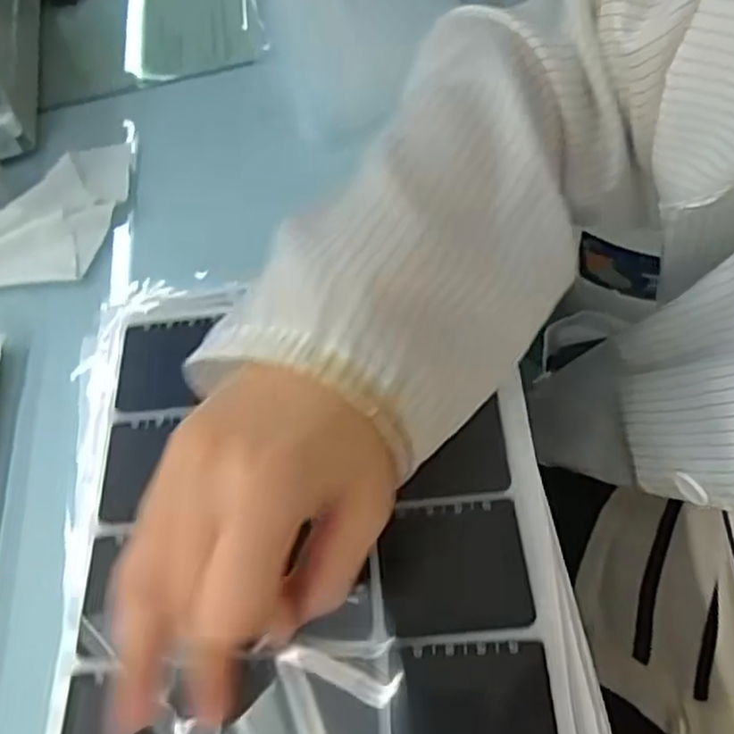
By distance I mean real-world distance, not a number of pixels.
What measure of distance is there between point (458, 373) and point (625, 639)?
0.207 meters

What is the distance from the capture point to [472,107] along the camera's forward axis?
11.55 inches

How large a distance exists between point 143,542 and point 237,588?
0.138 ft

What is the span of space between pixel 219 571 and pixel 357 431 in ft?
0.187

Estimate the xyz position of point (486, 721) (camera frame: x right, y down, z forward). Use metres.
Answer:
(0.040, 0.120, 0.248)

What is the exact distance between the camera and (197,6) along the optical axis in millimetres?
570

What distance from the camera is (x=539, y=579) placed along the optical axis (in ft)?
0.893

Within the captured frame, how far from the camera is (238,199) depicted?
514mm

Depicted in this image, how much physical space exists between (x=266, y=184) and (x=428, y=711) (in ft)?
1.220

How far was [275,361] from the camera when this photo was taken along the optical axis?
0.765 feet

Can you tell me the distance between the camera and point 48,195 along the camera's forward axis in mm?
438

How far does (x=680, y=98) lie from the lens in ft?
0.880

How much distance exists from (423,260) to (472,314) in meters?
0.030

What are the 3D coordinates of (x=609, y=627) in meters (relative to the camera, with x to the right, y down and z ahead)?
(0.129, 0.139, 0.390)

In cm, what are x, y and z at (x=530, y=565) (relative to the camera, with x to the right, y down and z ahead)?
(6.2, 7.5, 27.5)

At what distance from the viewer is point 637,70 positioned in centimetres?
28.4

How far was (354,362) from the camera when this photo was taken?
0.225 m
